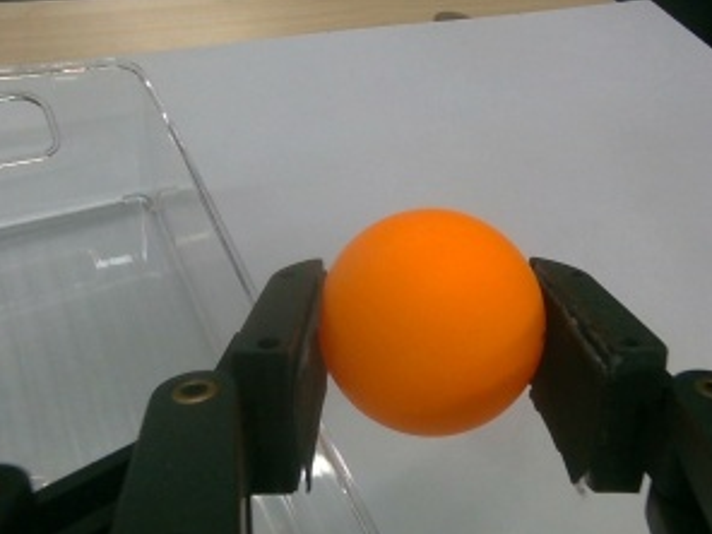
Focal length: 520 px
Measure how far pixel (x=58, y=42) and the orange ball at (x=431, y=318) are from each other.
=> 37 centimetres
Straight-line distance, pixel (x=8, y=448) to pixel (x=22, y=366)?
=> 3 centimetres
Need depth of the orange ball at (x=431, y=318) from the camera.
=> 7 centimetres
